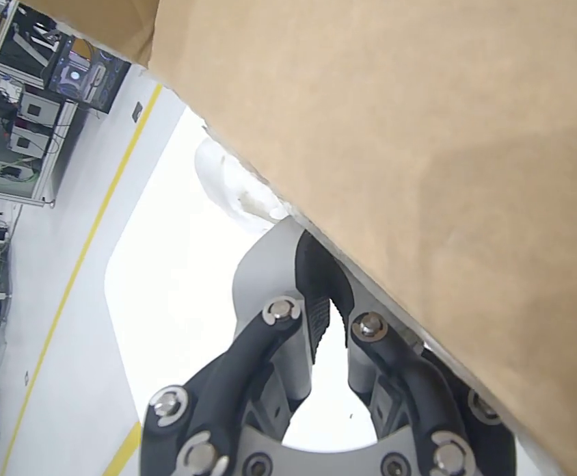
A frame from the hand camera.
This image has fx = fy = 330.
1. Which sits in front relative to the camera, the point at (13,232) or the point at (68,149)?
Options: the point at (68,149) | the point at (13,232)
the point at (68,149)
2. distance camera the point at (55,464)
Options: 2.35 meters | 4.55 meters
2.35 meters
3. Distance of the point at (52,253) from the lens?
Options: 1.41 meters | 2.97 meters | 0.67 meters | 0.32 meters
2.97 meters
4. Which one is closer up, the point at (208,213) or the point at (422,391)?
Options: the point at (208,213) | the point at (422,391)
the point at (422,391)
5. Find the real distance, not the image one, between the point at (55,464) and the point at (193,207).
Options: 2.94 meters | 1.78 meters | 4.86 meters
2.94 meters
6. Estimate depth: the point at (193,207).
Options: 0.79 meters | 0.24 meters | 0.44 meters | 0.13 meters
0.44 meters
